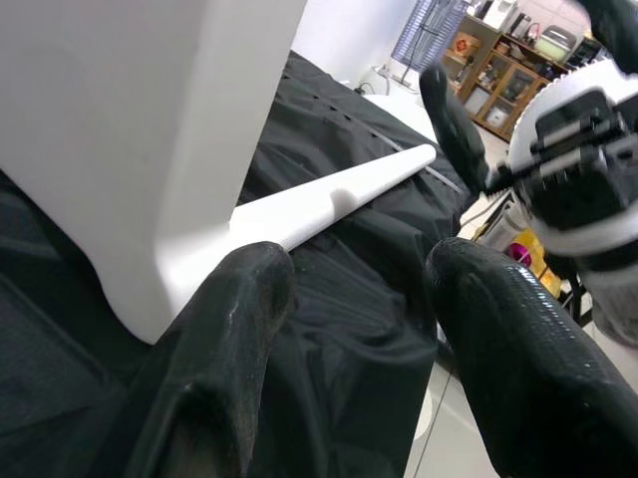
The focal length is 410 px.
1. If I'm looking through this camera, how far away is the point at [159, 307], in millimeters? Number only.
151
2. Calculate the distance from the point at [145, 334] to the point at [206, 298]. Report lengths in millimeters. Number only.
112
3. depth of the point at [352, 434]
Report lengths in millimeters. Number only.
195
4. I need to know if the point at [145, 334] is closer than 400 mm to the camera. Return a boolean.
true
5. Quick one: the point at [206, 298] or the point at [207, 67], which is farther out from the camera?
point at [207, 67]
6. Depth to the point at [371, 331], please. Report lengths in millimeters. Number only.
253
